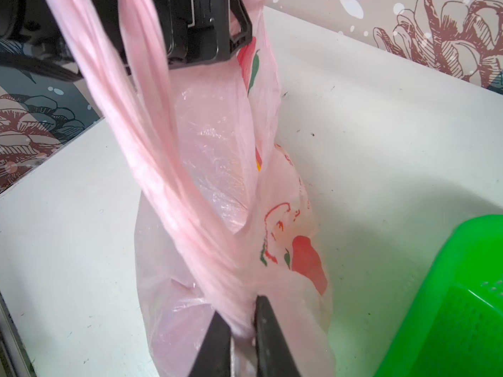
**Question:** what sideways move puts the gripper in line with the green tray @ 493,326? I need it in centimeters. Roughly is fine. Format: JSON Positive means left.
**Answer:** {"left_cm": -26}

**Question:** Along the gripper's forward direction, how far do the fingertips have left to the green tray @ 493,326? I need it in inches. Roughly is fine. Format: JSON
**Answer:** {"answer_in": 4}

